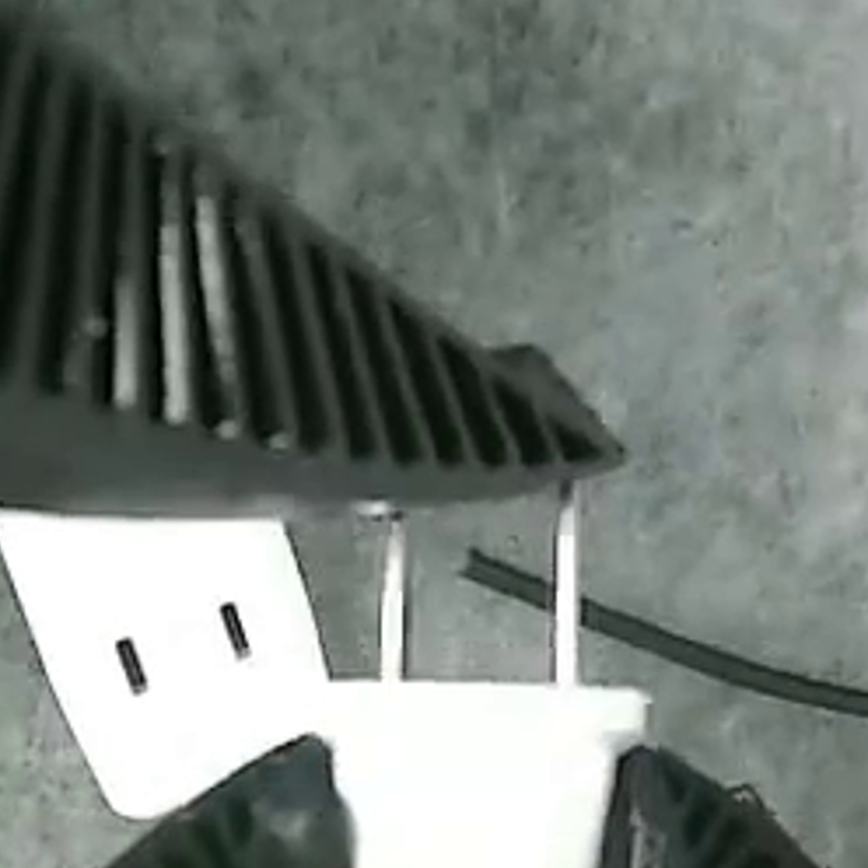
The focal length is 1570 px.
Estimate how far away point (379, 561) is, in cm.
20.2
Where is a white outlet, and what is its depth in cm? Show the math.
Position in the image: (176, 631)
Edges: (48, 674), (301, 582)
Apparent span = sqrt((301 - 48)^2 + (674 - 582)^2) = 269 px
Physical span ≈ 2.9 cm
Depth = focal length * physical span / apparent span = 1570 * 2.9 / 269 = 16.9 cm
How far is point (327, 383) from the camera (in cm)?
9.0
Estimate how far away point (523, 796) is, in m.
0.113
